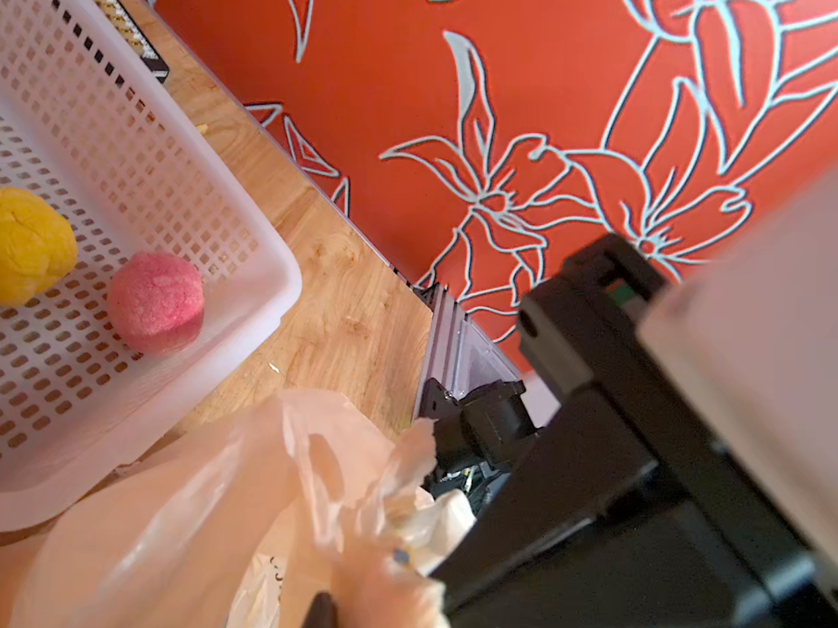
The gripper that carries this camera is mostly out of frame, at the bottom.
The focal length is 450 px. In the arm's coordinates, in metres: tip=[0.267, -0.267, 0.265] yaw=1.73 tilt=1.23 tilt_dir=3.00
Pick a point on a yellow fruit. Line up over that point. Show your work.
Yellow fruit: pixel (4, 243)
Going straight down, the gripper lands at: (358, 614)
Offset right in the picture ≈ -0.119 m
Offset up in the picture ≈ 0.188 m
Picture right, in the arm's axes = (cos(yaw), sin(yaw)) = (cos(1.73), sin(1.73)) = (-0.159, 0.987)
Picture up, in the arm's axes = (-sin(yaw), cos(yaw)) = (-0.987, -0.159)
Move = offset right * picture right + offset up * picture up = -0.119 * (-0.159, 0.987) + 0.188 * (-0.987, -0.159) = (-0.167, -0.147) m
New position = tip + move = (0.267, -0.267) + (-0.167, -0.147) = (0.100, -0.414) m
Length of the move = sqrt((-0.167)^2 + (-0.147)^2) = 0.222 m
Lined up to begin with (within 0.02 m)? 0.222 >= 0.02, so no
